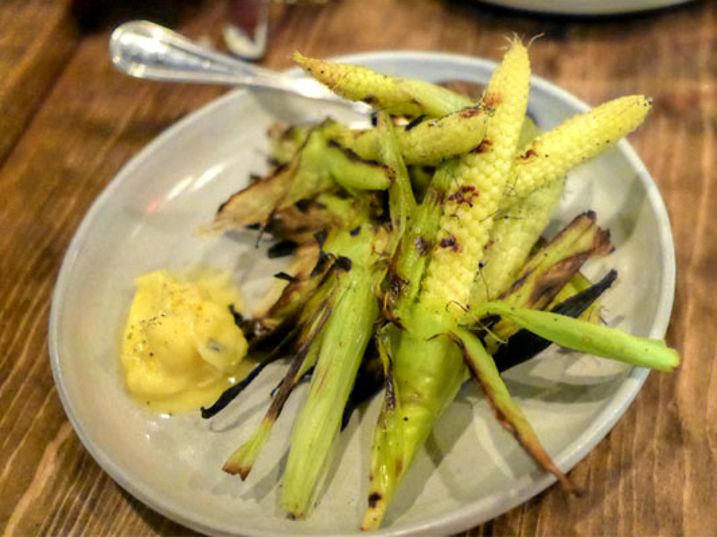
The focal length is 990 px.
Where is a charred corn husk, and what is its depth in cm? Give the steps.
Pixel: (335, 366)
Edge pixels: (295, 517), (370, 226)
Size in the image = √((370 − 295)² + (517 − 226)²) = 301 px
Physical size ≈ 8.2 cm
Depth = focal length × physical size / size in the image = 990 × 8.2 / 301 = 27.0 cm
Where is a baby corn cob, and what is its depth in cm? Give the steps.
Pixel: (443, 287)
Edge pixels: (366, 529), (523, 49)
Size in the image = √((523 − 366)² + (529 − 49)²) = 505 px
Physical size ≈ 13.8 cm
Depth = focal length × physical size / size in the image = 990 × 13.8 / 505 = 27.1 cm
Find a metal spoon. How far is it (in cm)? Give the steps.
Pixel: (201, 63)
Edge pixels: (109, 42), (370, 109)
Size in the image = √((370 − 109)² + (109 − 42)²) = 269 px
Physical size ≈ 10.0 cm
Depth = focal length × physical size / size in the image = 990 × 10.0 / 269 = 36.8 cm
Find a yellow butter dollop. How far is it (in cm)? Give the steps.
Pixel: (182, 339)
Edge pixels: (166, 411), (199, 269)
Size in the image = √((199 − 166)² + (411 − 269)²) = 146 px
Physical size ≈ 4.3 cm
Depth = focal length × physical size / size in the image = 990 × 4.3 / 146 = 29.2 cm
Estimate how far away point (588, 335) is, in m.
0.26
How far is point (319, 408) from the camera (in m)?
0.26
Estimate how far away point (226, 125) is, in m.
0.37
